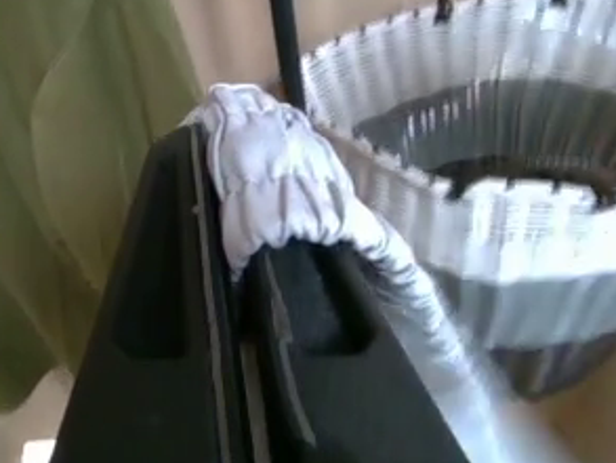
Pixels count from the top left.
Prompt: What's the depth to the spot at pixel column 400, row 110?
A) 97.5 centimeters B) 46.6 centimeters C) 204.3 centimeters D) 428.0 centimeters
Response: A)

Prompt: What's the depth of the spot at pixel column 514, row 68 in this frame?
A) 176.1 centimeters B) 53.3 centimeters C) 96.9 centimeters
Response: C)

Prompt: From the viewpoint of this shot, is the spot at pixel column 486, row 253 under 50 centimeters away?
A) No B) Yes
Response: A)

